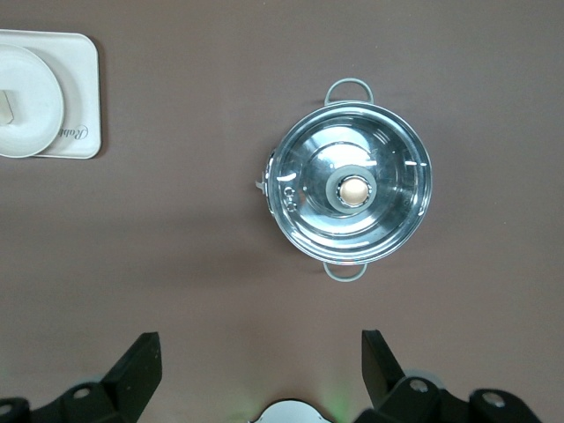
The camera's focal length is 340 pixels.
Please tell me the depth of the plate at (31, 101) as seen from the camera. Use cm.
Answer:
approximately 62.9 cm
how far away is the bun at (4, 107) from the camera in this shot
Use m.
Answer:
approximately 0.631 m
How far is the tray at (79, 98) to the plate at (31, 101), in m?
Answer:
approximately 0.093 m
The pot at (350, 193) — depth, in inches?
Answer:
approximately 18.3 in
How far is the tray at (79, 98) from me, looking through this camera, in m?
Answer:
approximately 0.625 m
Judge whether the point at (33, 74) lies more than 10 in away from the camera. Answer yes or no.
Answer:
yes
